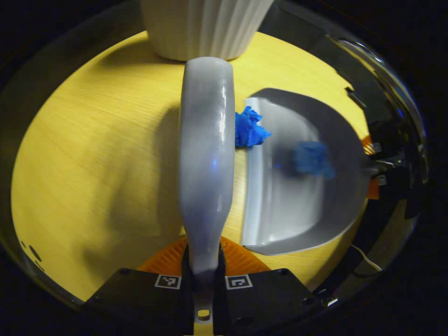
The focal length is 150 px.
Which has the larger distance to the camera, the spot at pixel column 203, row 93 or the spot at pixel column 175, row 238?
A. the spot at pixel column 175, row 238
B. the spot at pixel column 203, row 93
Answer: A.
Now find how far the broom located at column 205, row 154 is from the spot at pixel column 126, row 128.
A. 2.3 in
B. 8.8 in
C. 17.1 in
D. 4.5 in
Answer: D.
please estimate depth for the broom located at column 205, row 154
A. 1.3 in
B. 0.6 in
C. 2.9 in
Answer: C.
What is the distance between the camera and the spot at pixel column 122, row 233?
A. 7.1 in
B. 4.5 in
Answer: B.
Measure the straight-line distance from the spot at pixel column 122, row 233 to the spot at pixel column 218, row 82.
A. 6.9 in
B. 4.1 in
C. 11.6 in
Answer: A.
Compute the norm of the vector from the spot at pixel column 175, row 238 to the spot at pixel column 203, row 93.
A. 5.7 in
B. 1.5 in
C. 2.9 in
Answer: A.
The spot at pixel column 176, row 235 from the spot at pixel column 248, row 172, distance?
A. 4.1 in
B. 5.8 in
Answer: A.
